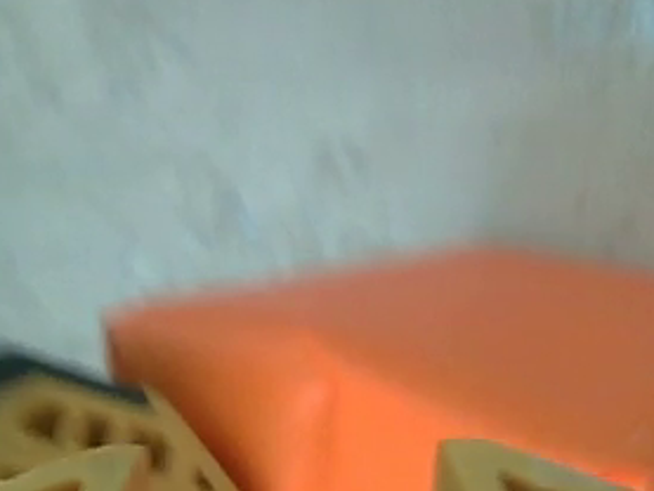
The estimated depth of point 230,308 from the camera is 244 mm.
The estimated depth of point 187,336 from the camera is 230 mm.
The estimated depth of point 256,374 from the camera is 211 mm.
